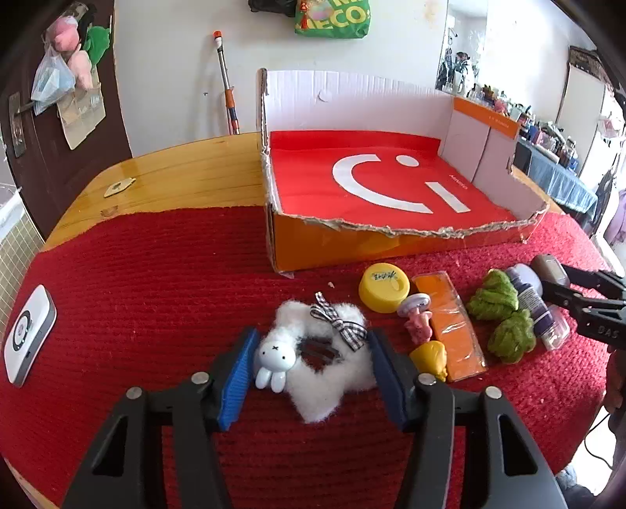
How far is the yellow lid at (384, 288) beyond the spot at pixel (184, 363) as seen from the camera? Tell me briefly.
1 in behind.
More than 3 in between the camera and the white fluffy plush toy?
Yes
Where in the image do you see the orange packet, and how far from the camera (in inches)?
(450, 321), 5 in
